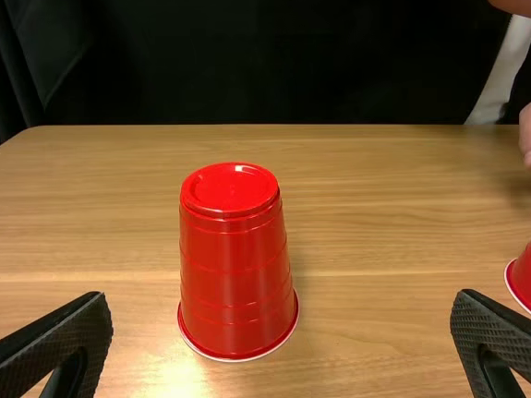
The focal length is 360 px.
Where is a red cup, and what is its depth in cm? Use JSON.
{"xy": [238, 310], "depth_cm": 22.9}
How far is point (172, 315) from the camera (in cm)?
27.9
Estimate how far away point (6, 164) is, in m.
0.486
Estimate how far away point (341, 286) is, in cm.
30.5
